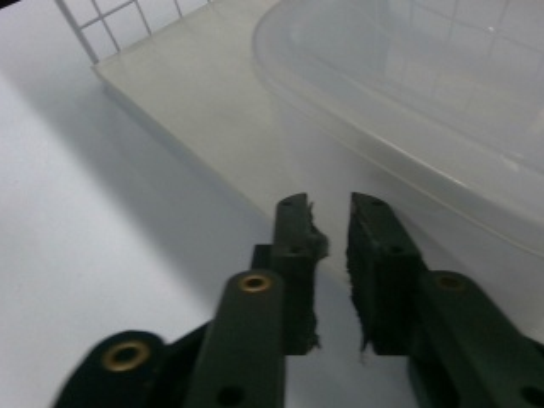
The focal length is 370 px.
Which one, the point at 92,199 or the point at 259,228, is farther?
the point at 92,199

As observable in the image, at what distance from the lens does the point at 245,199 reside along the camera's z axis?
0.539 ft

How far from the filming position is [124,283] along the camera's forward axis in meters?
0.17

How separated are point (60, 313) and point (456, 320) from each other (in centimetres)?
16.0

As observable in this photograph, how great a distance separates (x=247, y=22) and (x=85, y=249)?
0.17 meters

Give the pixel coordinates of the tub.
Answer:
[483,128]

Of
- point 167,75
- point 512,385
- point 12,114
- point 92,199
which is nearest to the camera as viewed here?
point 512,385

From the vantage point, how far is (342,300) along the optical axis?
5.70 inches

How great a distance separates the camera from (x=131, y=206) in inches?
7.40

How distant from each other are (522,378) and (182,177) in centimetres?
17.1

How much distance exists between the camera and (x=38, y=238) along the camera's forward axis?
185mm

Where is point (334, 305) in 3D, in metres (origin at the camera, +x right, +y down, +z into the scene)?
(0.025, 0.040, 0.144)

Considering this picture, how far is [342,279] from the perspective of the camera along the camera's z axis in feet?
0.48

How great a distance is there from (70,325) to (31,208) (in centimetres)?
7.4

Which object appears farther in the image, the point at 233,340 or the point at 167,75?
the point at 167,75

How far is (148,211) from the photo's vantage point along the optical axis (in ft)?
0.60

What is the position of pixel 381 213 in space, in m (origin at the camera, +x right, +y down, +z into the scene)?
(0.027, 0.002, 0.090)

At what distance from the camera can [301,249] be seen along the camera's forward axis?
0.08m
